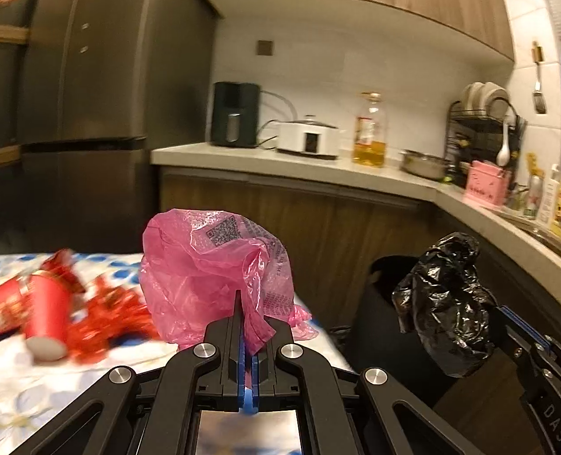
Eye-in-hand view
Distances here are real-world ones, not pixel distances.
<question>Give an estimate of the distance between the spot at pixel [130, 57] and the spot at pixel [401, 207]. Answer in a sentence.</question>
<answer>I get 39.5 inches.</answer>
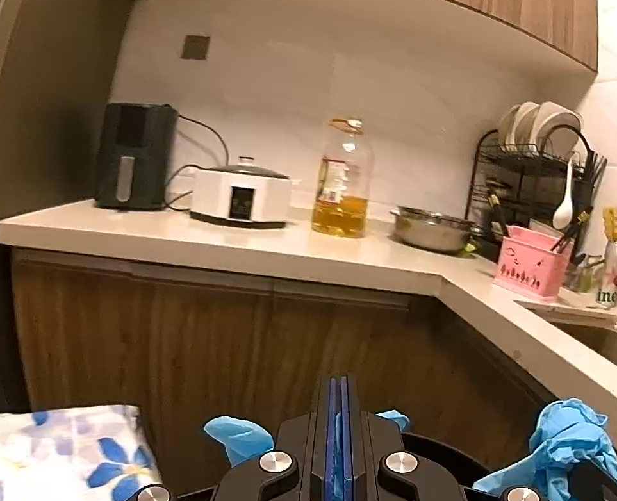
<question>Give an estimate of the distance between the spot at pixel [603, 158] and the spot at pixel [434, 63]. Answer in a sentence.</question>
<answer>I get 26.5 inches.</answer>
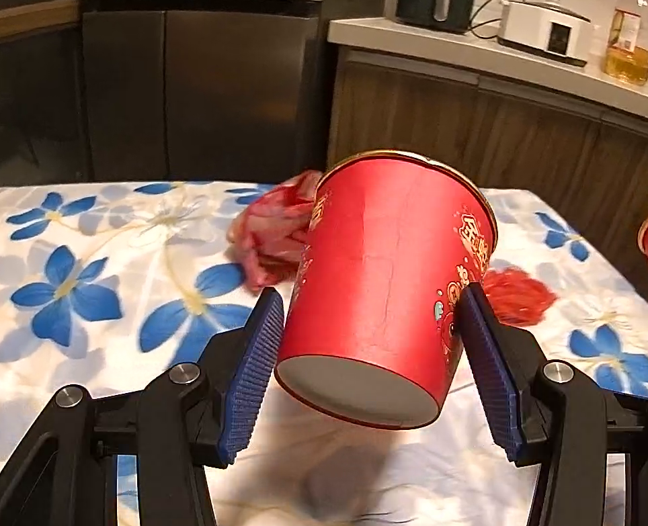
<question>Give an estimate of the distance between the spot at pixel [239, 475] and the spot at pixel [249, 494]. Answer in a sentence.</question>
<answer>I get 0.5 inches.</answer>
